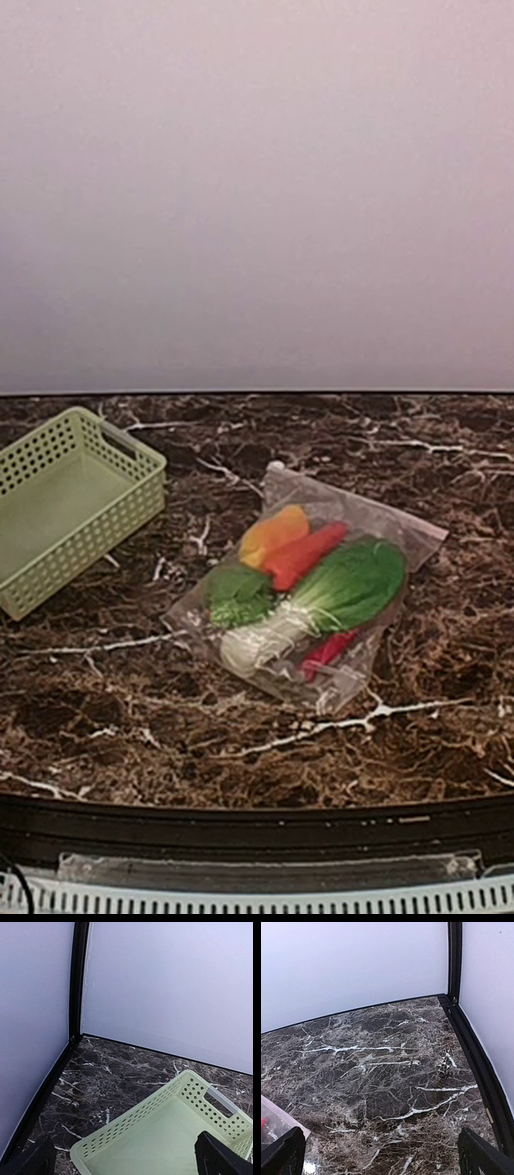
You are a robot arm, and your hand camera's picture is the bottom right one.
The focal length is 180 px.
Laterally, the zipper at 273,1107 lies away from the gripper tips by twenty-four centimetres left.
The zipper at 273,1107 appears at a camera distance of thirty-four centimetres.
